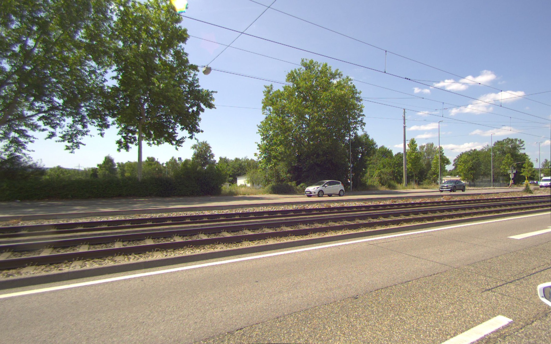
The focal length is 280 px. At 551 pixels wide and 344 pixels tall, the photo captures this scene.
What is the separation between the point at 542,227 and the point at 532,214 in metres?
3.34

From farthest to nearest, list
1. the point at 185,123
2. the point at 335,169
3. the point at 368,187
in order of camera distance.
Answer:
the point at 368,187
the point at 335,169
the point at 185,123

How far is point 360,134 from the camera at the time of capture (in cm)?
3805

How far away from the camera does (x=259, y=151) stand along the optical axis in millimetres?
30546

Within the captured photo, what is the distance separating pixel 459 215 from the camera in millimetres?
11659

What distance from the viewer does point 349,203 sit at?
16017 mm

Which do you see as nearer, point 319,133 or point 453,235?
point 453,235

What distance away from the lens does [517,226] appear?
829 centimetres

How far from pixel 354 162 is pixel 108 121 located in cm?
2835

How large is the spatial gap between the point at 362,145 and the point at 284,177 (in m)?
11.4

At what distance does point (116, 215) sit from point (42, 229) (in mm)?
3092

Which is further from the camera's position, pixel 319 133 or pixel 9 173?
pixel 319 133

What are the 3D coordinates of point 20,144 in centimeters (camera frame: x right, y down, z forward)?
(-2017, -227, 2213)

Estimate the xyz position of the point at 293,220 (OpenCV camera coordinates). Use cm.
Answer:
(54, 151, 959)

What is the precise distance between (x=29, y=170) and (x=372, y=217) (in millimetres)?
23543

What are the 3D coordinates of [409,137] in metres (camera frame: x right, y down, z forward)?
(22.76, -6.11, 48.66)

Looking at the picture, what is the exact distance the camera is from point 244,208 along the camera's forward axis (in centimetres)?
1303

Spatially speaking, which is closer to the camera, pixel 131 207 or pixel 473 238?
pixel 473 238

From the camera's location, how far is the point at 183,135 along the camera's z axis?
27002 mm

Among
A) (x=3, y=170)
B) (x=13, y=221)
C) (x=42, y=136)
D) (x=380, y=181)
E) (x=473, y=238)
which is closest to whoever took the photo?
(x=473, y=238)

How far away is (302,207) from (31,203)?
15.4 metres

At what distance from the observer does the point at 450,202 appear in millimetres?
16926

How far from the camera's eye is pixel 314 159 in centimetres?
3238
